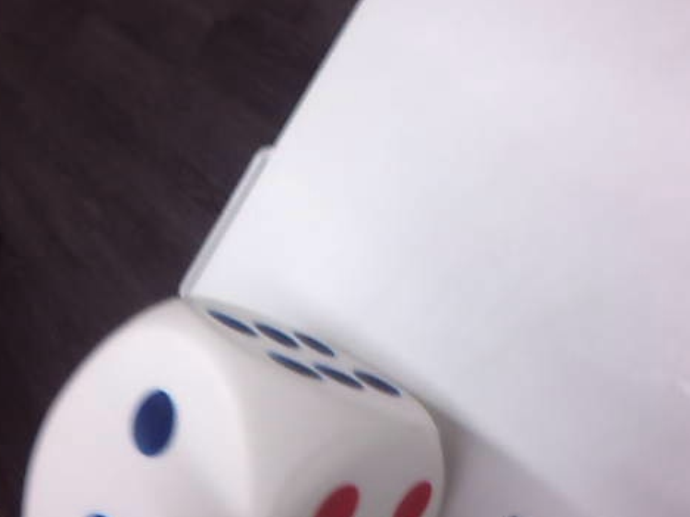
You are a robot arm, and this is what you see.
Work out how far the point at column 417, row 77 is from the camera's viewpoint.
roughly 24.3 centimeters
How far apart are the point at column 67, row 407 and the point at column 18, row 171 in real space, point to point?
roughly 177.9 centimeters
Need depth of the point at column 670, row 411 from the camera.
roughly 17.1 centimeters
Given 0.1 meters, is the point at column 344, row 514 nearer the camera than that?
no
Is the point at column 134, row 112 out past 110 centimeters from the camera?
yes
